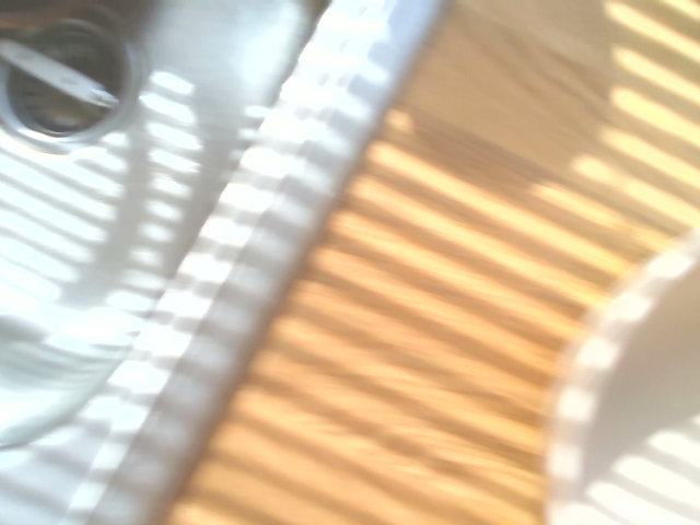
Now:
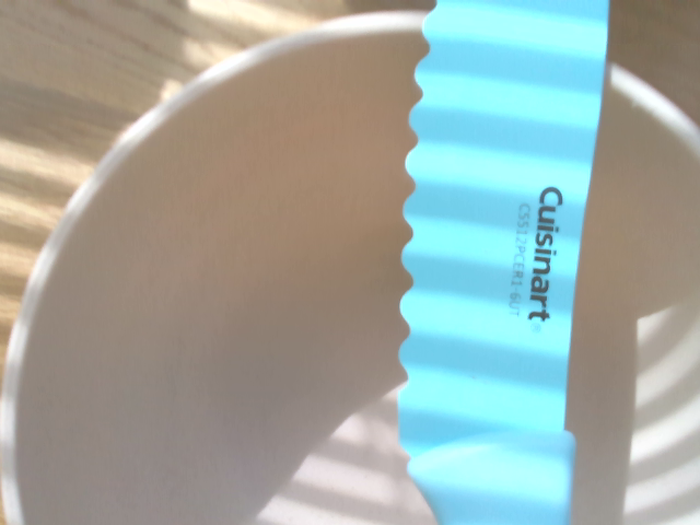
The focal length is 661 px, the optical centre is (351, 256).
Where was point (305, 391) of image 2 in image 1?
[650, 411]
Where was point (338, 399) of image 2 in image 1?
[671, 422]
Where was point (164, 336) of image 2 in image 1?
hidden
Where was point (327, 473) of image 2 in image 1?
[654, 477]
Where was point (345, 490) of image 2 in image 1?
[665, 493]
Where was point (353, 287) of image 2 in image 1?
out of view
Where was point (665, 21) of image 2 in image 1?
out of view
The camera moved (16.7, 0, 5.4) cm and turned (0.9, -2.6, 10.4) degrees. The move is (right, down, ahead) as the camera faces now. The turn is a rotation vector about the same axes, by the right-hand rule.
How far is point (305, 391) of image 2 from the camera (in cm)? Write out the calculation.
Same point in image 1: (650, 411)
Lens distortion: small
Corrected for the turn = (650, 411) rotated by (-0.9, 2.6, -10.4) degrees = (713, 365)
Shift in x = 713 - 305 = 408 px
Pixels from centre = 713 - 351 = 362 px
Depth = (focal length · move right - pixels from centre · move ahead) / shift = (661 · 16.7 - 362 · 5.4) / 408 = (11038.7 - 1954.8) / 408 = 9083.9 / 408 = 22.3 cm
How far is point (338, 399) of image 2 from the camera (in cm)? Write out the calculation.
Same point in image 1: (671, 422)
Lens distortion: small
Corrected for the turn = (671, 422) rotated by (-0.9, 2.6, -10.4) degrees = (737, 372)
Shift in x = 737 - 338 = 399 px
Pixels from centre = 737 - 351 = 386 px
Depth = (focal length · move right - pixels from centre · move ahead) / shift = (661 · 16.7 - 386 · 5.4) / 399 = (11038.7 - 2084.4) / 399 = 8954.3 / 399 = 22.4 cm
